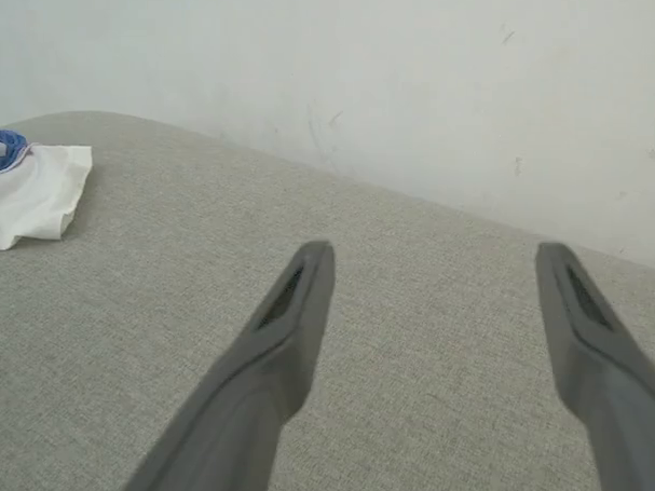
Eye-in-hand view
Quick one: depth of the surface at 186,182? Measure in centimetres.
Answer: 47.0
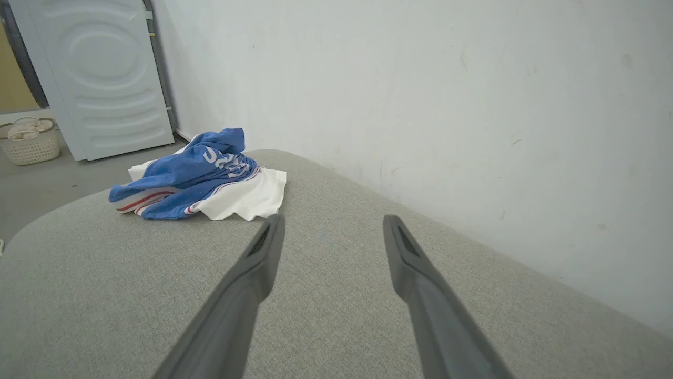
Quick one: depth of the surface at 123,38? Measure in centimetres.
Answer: 115.6
